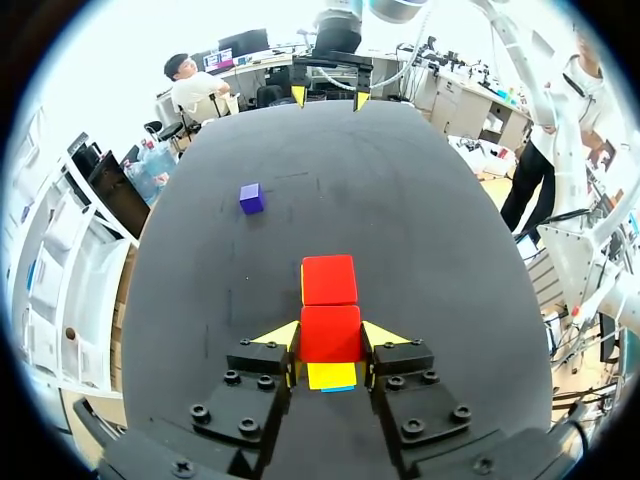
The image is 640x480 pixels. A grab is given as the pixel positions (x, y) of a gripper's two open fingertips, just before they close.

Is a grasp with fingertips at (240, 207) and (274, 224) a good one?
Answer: No

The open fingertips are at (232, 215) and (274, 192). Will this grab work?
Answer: Yes

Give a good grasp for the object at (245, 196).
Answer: [[238, 205], [270, 199]]

